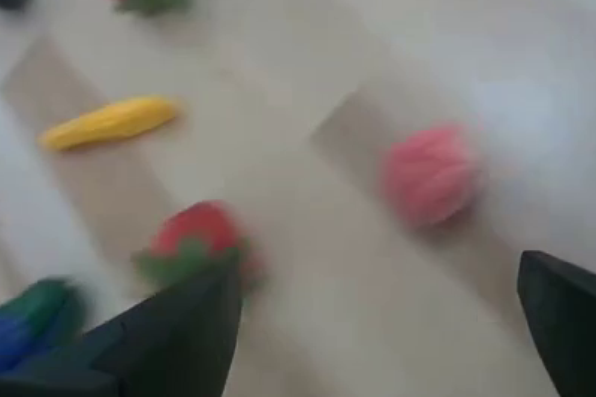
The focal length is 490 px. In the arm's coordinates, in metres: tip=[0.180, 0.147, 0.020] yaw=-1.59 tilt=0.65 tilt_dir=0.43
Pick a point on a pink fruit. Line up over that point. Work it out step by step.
Pink fruit: at (427, 176)
Where the gripper would land: (414, 277)
Offset right in the image ≈ 0.007 m
Offset up in the image ≈ 0.027 m
Image right, in the arm's axes = (cos(yaw), sin(yaw)) = (cos(-1.59), sin(-1.59)) = (-0.019, -1.000)
Image up, in the arm's axes = (-sin(yaw), cos(yaw)) = (1.000, -0.019)
Move = offset right · image right + offset up · image up = 0.007 · (-0.019, -1.000) + 0.027 · (1.000, -0.019) = (0.027, -0.008) m
Target = tip + move = (0.180, 0.147) + (0.027, -0.008) = (0.207, 0.139) m
Length of the move = √(0.027² + (-0.008)²) = 0.028 m
Lined up to begin with (within 0.02 m)? 0.028 ≥ 0.02, so no
